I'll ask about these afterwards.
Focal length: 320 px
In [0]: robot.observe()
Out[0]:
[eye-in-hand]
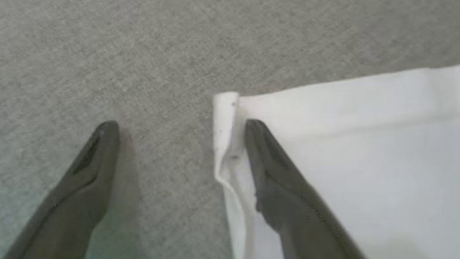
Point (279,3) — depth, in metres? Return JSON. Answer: {"estimate_m": 0.131}
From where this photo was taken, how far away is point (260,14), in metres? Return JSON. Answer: {"estimate_m": 0.127}
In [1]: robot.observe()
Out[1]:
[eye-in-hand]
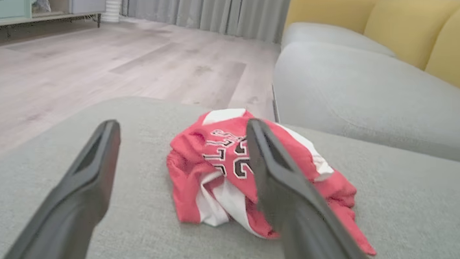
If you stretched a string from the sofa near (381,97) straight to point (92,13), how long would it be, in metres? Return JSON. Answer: {"estimate_m": 2.554}
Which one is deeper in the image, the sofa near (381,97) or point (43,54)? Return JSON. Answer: {"estimate": "point (43,54)"}
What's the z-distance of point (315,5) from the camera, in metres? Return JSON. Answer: {"estimate_m": 2.812}
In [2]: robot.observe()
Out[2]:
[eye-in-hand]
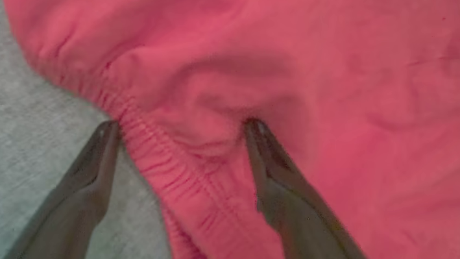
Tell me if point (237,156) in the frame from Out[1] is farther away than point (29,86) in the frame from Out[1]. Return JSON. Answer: {"estimate": false}
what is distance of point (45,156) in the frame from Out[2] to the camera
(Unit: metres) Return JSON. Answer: {"estimate_m": 0.099}
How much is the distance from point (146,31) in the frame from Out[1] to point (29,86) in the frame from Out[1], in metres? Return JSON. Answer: {"estimate_m": 1.897}
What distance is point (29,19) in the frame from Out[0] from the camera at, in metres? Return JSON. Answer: {"estimate_m": 0.109}
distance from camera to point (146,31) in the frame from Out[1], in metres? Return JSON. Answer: {"estimate_m": 3.055}
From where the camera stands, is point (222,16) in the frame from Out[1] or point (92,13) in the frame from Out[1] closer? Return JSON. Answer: {"estimate": "point (92,13) in the frame from Out[1]"}
